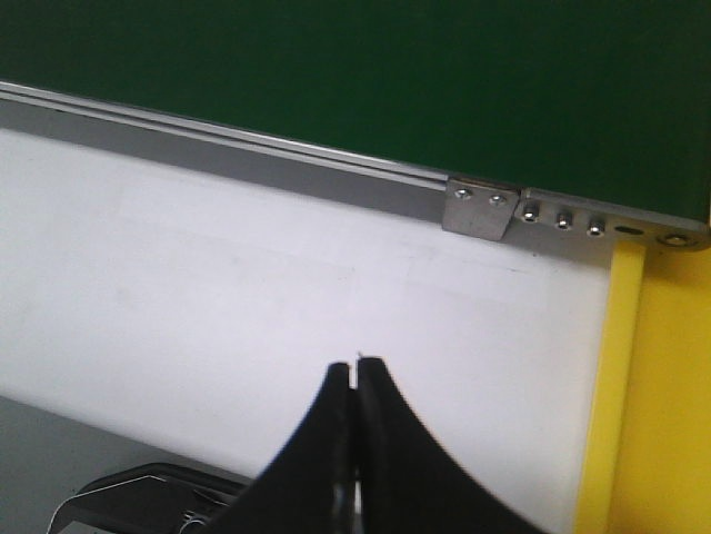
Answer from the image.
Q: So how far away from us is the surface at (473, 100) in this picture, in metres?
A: It's roughly 0.258 m from the lens.
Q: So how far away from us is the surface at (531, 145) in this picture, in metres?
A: It's roughly 0.248 m from the lens.
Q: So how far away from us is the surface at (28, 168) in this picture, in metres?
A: It's roughly 0.360 m from the lens.
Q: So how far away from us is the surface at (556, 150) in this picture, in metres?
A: It's roughly 0.246 m from the lens.
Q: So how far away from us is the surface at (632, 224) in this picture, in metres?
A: It's roughly 0.238 m from the lens.
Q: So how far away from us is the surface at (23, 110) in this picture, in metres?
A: It's roughly 0.374 m from the lens.
